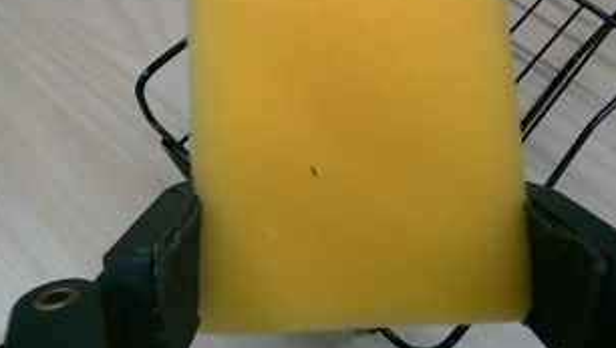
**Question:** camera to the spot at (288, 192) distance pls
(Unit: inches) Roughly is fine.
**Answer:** 3 inches

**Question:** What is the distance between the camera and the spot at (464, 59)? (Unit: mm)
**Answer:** 88 millimeters

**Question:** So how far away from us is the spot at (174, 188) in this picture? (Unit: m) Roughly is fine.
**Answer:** 0.09 meters

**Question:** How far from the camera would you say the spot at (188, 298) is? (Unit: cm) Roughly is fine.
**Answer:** 8 centimeters

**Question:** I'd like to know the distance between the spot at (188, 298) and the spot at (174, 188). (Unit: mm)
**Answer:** 24 millimeters

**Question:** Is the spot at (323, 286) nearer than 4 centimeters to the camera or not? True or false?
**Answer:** false

